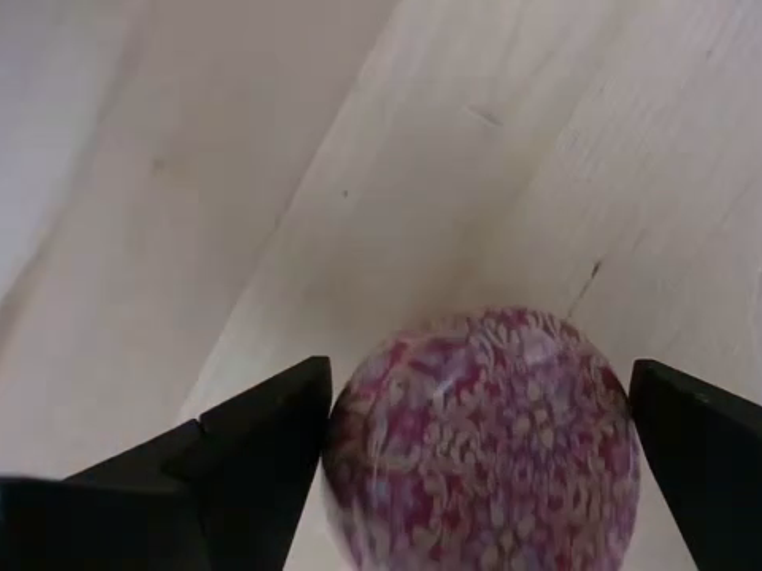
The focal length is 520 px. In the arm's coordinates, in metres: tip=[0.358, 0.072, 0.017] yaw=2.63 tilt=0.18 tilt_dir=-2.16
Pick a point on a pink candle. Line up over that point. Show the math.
Pink candle: pixel (478, 436)
Going straight down, the gripper lands at: (479, 380)
Offset right in the picture ≈ -0.002 m
Offset up in the picture ≈ -0.006 m
Picture right, in the arm's axes = (cos(yaw), sin(yaw)) = (cos(2.63), sin(2.63)) = (-0.872, 0.490)
Picture up, in the arm's axes = (-sin(yaw), cos(yaw)) = (-0.490, -0.872)
Move = offset right × picture right + offset up × picture up = -0.002 × (-0.872, 0.490) + (-0.006) × (-0.490, -0.872) = (0.005, 0.004) m
New position = tip + move = (0.358, 0.072) + (0.005, 0.004) = (0.363, 0.076) m
Length of the move = √(0.005² + 0.004²) = 0.006 m
Lined up before the move (within 0.02 m)? 0.006 < 0.02, so yes
